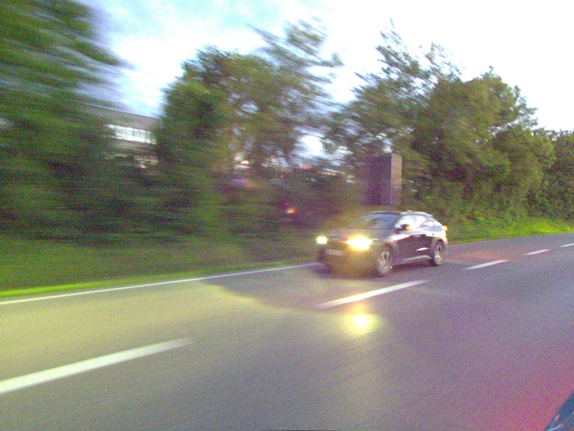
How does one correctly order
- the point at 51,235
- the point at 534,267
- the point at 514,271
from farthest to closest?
1. the point at 51,235
2. the point at 534,267
3. the point at 514,271

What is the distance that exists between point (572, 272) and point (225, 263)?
32.0 ft

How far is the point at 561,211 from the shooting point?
42.9 m

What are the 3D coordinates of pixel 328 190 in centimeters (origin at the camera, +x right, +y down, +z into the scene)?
(231, -135, 1962)

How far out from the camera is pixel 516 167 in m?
32.8

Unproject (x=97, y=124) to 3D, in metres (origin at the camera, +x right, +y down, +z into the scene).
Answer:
(-6.80, -3.17, 13.07)

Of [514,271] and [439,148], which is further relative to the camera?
[439,148]

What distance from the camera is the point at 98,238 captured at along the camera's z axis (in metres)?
11.1

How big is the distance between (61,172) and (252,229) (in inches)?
285

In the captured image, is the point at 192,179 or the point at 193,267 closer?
the point at 193,267

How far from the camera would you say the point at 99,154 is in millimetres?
12483

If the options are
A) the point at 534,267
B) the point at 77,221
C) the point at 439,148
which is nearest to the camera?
the point at 534,267

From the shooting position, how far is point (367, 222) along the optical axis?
1122cm

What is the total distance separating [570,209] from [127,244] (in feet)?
173

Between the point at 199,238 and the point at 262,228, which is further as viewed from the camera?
the point at 262,228

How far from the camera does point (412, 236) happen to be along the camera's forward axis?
9.39 meters

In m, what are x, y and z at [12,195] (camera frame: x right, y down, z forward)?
(-6.70, -0.46, 8.99)

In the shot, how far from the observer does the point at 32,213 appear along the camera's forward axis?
10388mm

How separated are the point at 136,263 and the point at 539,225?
1519 inches

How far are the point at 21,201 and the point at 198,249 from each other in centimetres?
490

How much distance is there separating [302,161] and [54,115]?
1178cm

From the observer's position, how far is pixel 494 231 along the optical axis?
27.0 metres

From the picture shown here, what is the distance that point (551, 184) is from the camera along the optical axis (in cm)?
4347
